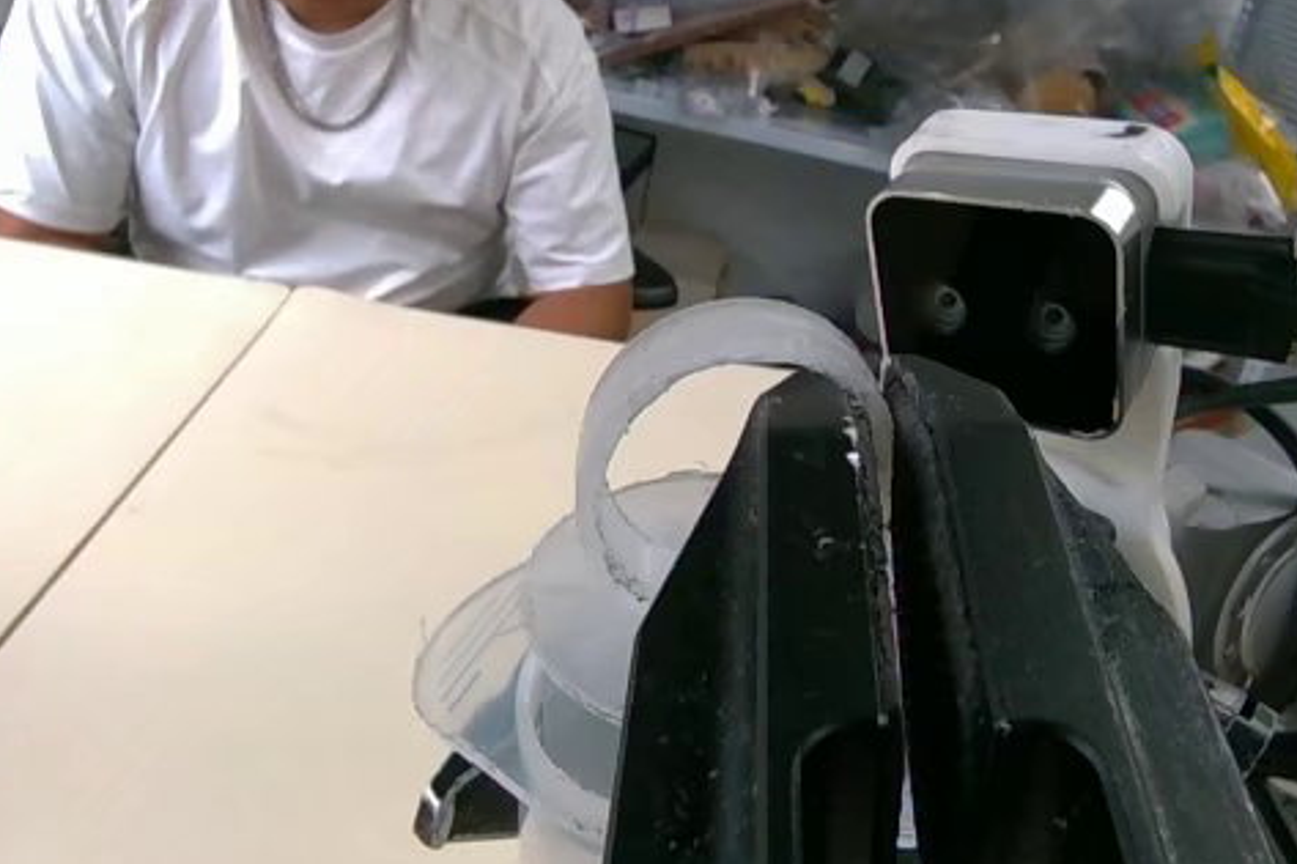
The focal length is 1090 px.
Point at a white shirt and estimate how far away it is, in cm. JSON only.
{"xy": [135, 108], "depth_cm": 88.8}
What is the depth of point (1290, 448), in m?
0.25
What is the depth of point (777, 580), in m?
0.07
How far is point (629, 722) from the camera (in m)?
0.06
